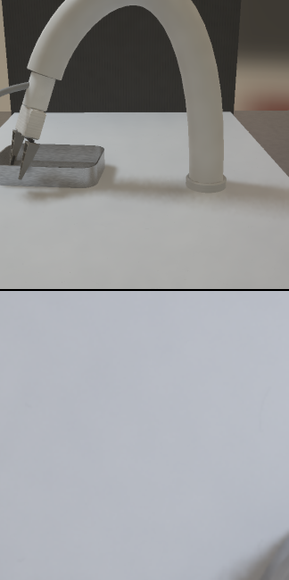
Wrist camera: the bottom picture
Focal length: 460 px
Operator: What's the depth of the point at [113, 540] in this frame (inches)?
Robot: 6.6 in
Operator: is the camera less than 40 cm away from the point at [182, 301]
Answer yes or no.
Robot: yes
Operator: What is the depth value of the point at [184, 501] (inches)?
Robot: 6.4 in
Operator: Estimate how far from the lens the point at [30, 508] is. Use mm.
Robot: 179 mm
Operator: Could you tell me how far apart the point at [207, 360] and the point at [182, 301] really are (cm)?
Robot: 2.5 cm
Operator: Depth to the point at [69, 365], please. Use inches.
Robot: 7.2 in
